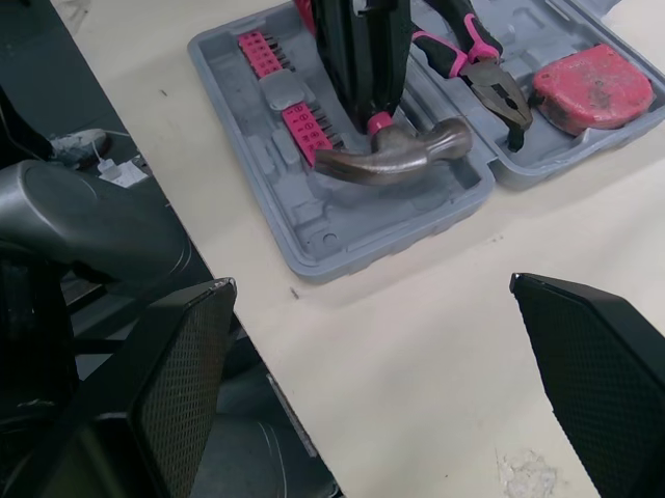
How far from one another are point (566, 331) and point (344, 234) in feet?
0.500

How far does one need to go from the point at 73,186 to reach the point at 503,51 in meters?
0.347

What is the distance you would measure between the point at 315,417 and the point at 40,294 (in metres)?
0.219

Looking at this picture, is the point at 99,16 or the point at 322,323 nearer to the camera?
the point at 322,323

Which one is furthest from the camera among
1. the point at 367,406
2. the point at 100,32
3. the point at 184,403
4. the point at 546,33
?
the point at 100,32

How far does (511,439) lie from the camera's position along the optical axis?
0.613 feet

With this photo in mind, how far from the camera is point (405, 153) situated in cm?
19.1

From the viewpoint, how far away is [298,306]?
0.715 ft

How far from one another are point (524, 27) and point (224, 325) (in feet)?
0.977

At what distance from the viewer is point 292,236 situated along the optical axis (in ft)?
0.722

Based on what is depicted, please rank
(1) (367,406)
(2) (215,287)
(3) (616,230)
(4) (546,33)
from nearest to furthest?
(2) (215,287) < (1) (367,406) < (3) (616,230) < (4) (546,33)

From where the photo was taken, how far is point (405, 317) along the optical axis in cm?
21.3

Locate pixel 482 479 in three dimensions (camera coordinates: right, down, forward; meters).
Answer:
(0.066, 0.102, 0.181)

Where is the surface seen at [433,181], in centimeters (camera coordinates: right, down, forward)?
(5.6, -4.0, 23.0)

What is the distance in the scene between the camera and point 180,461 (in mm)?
69

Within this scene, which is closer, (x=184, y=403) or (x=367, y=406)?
(x=184, y=403)

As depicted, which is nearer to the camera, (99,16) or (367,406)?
(367,406)

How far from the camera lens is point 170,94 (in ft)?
0.956

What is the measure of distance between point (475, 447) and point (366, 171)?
0.447 ft

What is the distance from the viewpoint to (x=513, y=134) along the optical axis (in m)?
0.236

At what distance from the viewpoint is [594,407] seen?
0.234 ft

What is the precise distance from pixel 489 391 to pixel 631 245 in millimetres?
117

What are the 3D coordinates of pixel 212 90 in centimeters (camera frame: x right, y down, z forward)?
(-7.9, -10.5, 26.7)
